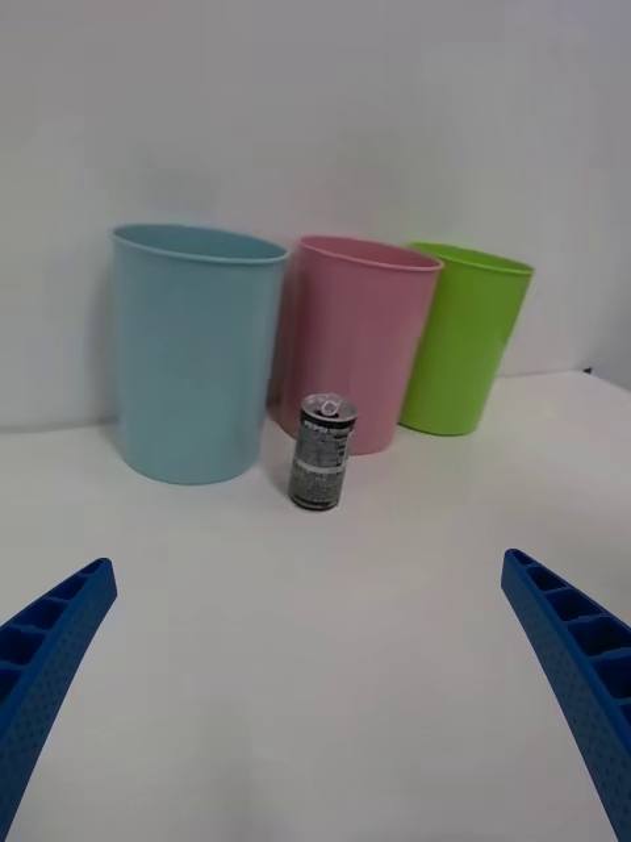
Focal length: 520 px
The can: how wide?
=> 0.049 m
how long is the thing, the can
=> 0.113 m
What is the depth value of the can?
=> 0.468 m
